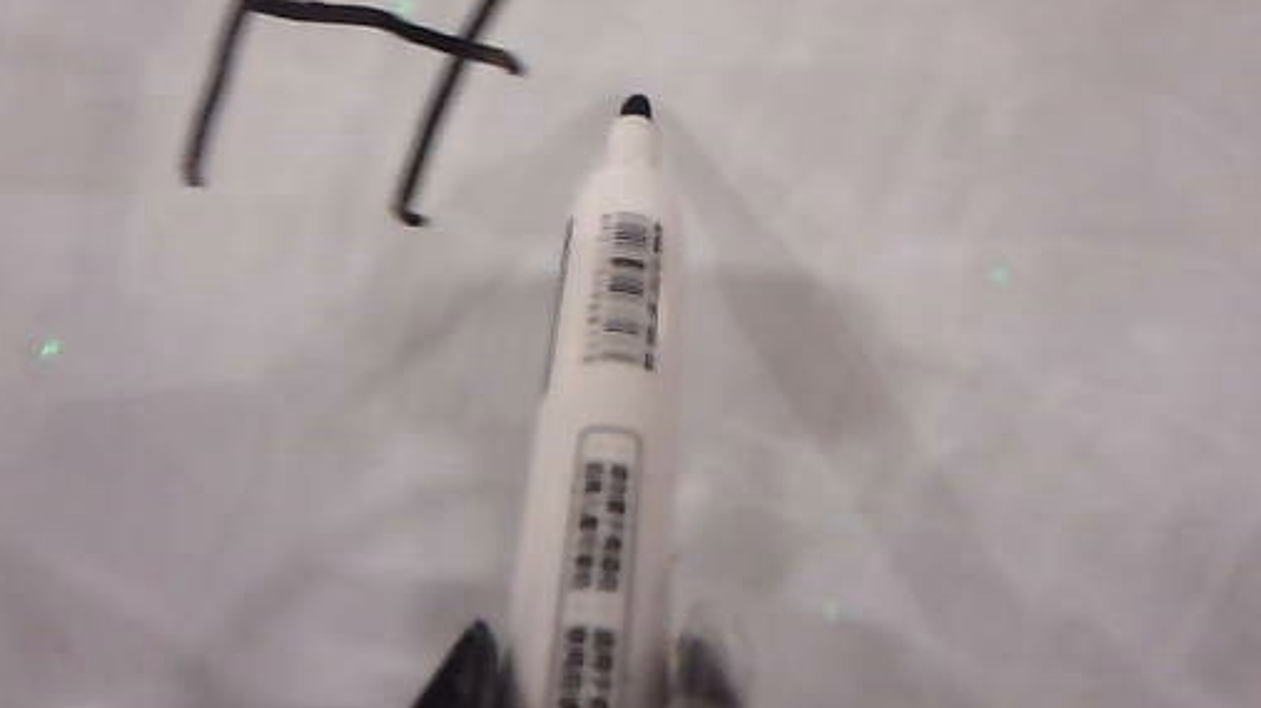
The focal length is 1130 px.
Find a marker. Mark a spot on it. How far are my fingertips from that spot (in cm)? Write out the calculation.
Where the fingertips would meet: pixel (571, 672), depth ≈ 9.6 cm
Marker: pixel (589, 614), depth ≈ 9.5 cm
Ahead = object depth − fingertip depth = 9.5 − 9.6 = -0.1 cm
Right of the fingertips ≈ 0.2 cm
Down from the fingertips ≈ -0.5 cm
Straight-line distance = √(ahead² + right² + down²) = √((-0.1)² + 0.2² + (-0.5)²) = 0.5 cm
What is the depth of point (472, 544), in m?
0.201
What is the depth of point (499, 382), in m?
0.189
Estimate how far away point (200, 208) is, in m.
0.187
